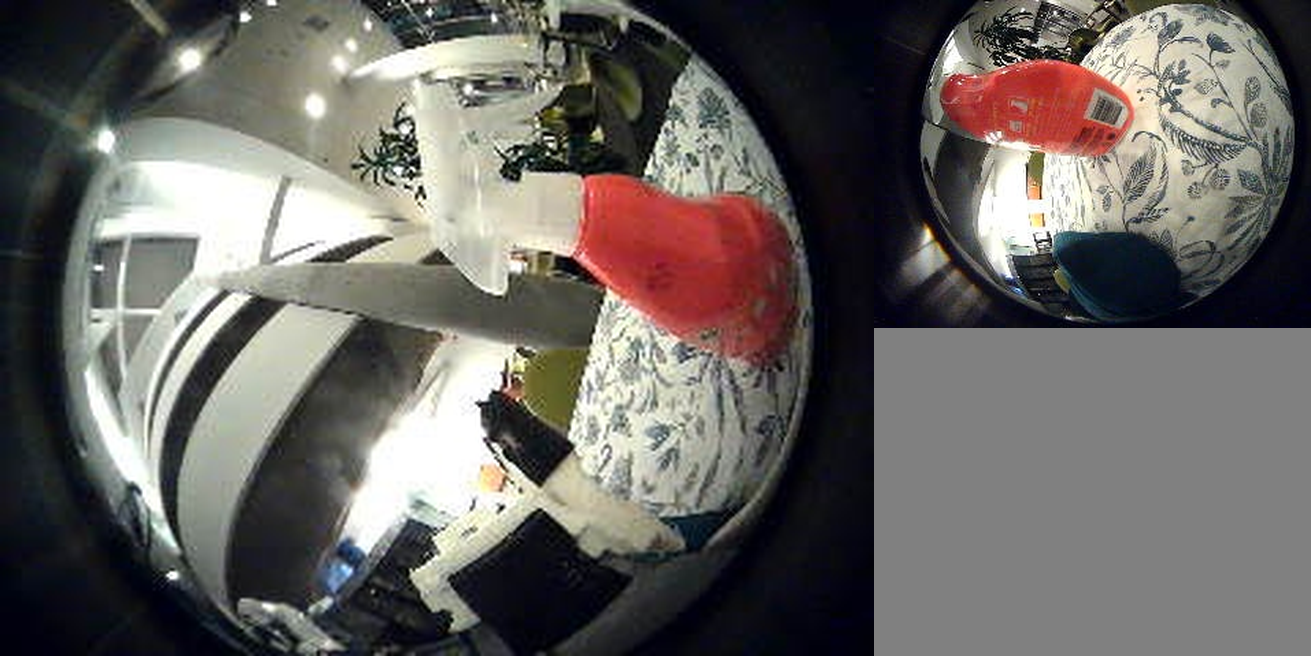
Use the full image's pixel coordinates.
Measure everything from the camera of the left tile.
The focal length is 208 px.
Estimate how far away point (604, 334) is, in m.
0.413
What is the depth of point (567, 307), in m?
1.309
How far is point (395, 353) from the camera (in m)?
2.633
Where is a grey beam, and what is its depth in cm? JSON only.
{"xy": [383, 287], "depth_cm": 181.5}
